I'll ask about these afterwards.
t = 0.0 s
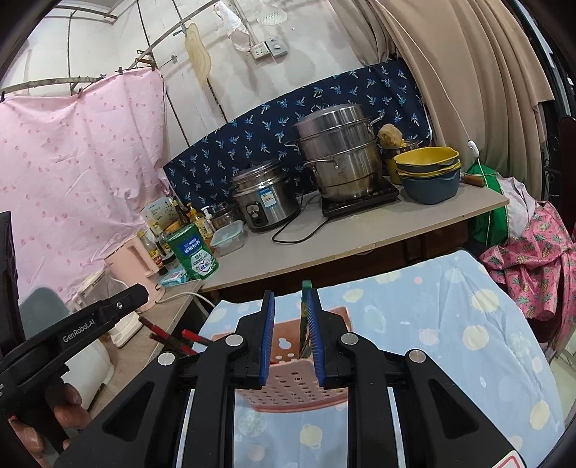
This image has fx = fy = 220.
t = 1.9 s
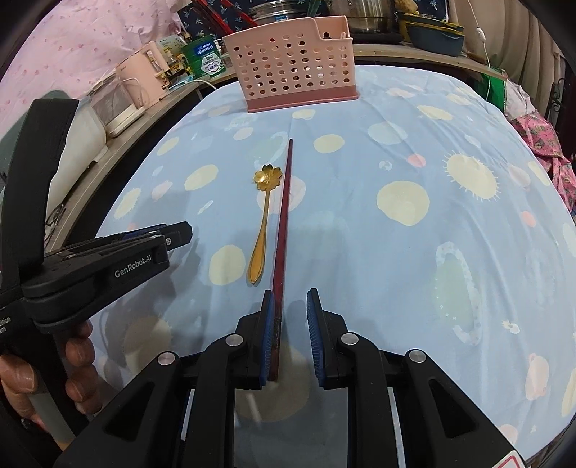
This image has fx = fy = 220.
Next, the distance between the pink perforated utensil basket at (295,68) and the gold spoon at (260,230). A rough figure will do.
around 26cm
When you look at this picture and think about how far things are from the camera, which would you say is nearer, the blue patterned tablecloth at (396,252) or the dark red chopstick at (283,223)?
the blue patterned tablecloth
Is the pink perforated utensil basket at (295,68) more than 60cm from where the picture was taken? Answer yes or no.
no
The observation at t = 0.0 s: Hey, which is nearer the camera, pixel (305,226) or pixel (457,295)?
pixel (457,295)
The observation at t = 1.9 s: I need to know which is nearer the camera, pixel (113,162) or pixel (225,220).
pixel (225,220)
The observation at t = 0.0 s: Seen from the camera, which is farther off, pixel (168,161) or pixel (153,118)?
pixel (168,161)
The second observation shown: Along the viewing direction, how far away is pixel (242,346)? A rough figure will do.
around 7cm
